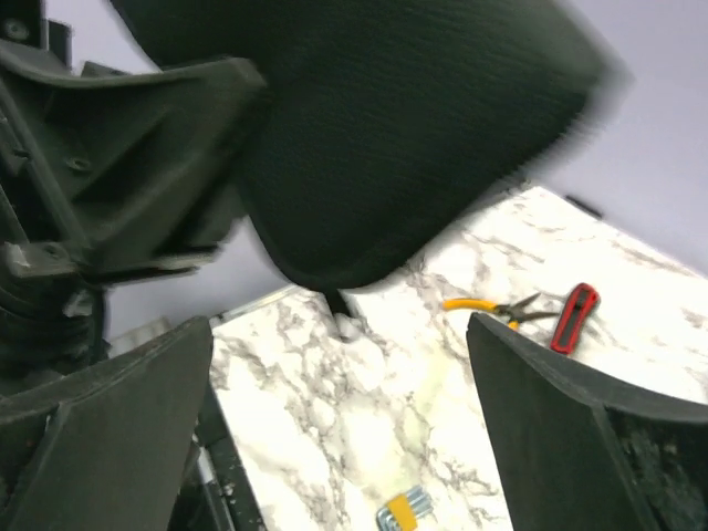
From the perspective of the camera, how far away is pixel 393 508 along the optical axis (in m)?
0.449

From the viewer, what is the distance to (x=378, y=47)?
0.099m

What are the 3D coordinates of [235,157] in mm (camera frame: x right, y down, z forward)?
(-36, -33, 129)

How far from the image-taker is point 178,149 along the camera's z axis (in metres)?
0.136

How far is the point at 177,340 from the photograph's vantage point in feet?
0.384

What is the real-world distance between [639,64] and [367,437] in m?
0.652

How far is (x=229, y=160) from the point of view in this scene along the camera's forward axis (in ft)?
0.429

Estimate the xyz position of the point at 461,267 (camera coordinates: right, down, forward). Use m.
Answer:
(0.172, -0.001, 0.714)

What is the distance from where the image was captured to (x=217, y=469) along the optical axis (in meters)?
0.501

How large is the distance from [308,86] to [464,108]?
0.043 m

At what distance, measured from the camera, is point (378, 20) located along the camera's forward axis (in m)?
0.098

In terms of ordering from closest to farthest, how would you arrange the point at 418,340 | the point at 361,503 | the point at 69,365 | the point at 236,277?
the point at 69,365
the point at 361,503
the point at 418,340
the point at 236,277

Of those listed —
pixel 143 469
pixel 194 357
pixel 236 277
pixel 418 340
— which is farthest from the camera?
pixel 236 277

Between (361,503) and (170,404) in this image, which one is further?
(361,503)

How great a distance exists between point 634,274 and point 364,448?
50.4 centimetres

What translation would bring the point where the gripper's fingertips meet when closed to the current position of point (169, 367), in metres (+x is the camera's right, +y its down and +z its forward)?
(-0.042, 0.006, -0.039)

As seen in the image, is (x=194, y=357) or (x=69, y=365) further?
(x=69, y=365)

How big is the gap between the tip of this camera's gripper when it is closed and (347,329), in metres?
0.491

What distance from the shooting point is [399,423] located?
52.5 centimetres

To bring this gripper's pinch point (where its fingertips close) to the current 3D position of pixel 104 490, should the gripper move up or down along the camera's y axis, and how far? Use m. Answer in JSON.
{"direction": "down", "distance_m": 0.022}

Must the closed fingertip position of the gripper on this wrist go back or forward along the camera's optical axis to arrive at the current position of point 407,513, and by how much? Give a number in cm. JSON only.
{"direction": "forward", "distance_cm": 29.6}

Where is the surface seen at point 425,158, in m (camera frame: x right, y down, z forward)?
(0.015, -0.024, 0.096)

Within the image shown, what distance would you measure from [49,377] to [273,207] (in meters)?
0.199

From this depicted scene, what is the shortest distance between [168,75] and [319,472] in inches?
18.04

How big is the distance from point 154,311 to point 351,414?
0.345 metres

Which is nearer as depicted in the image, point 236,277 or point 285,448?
point 285,448

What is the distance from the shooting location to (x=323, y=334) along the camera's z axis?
0.630m
